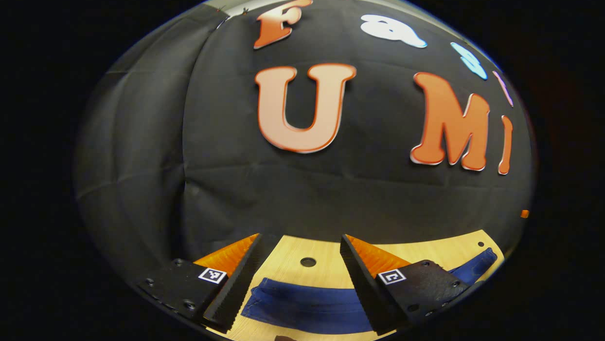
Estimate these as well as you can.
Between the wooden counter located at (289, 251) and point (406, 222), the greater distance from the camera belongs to the wooden counter located at (289, 251).
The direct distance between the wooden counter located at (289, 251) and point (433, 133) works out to 27 inches.
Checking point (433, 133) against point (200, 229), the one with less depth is point (433, 133).
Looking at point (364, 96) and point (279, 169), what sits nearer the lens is point (364, 96).
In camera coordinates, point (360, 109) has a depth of 15 inches.
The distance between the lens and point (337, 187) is 18 inches.
